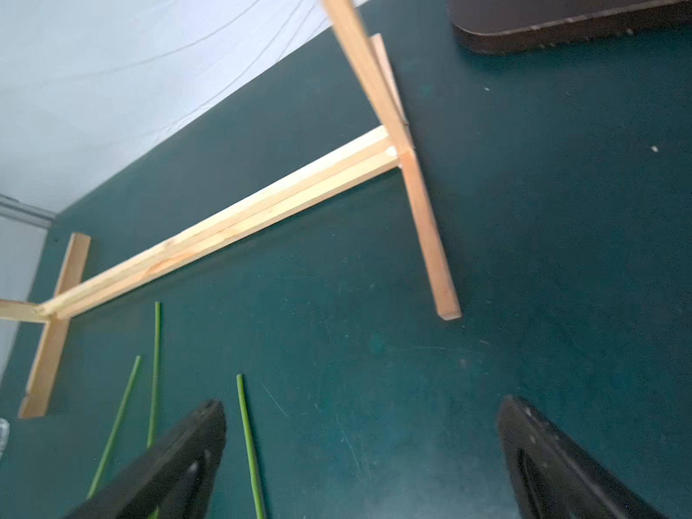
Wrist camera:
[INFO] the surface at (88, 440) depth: 360 mm
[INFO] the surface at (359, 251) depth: 261 mm
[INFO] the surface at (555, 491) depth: 65 mm
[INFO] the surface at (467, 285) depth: 207 mm
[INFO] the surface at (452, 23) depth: 267 mm
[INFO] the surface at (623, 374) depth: 155 mm
